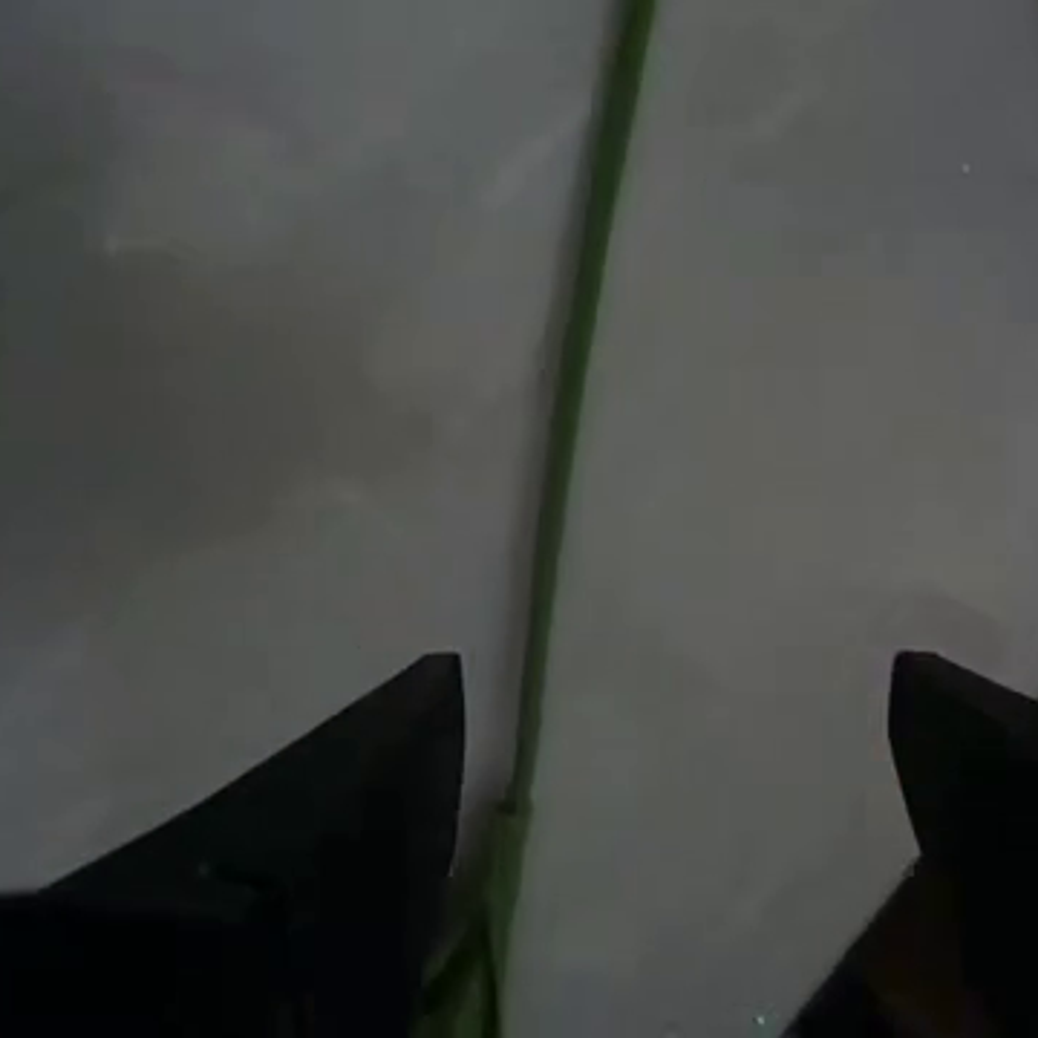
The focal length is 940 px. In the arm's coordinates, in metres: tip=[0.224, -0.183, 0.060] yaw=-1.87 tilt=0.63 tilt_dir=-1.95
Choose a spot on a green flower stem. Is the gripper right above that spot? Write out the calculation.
Green flower stem: at (569, 433)
Where the gripper would land: (432, 521)
Gap right in the image: about 0.025 m
Gap up in the image: about 0.012 m
Image right, in the arm's axes = (cos(yaw), sin(yaw)) = (cos(-1.87), sin(-1.87)) = (-0.295, -0.956)
Image up, in the arm's axes = (-sin(yaw), cos(yaw)) = (0.956, -0.295)
Move = gap right * image right + gap up * image up = 0.025 * (-0.295, -0.956) + 0.012 * (0.956, -0.295) = (0.004, -0.027) m
Goal = tip + move = (0.224, -0.183) + (0.004, -0.027) = (0.228, -0.210) m
Length of the move = sqrt(0.004^2 + (-0.027)^2) = 0.027 m
Lined up (within 0.02 m)? 0.027 >= 0.02, so no
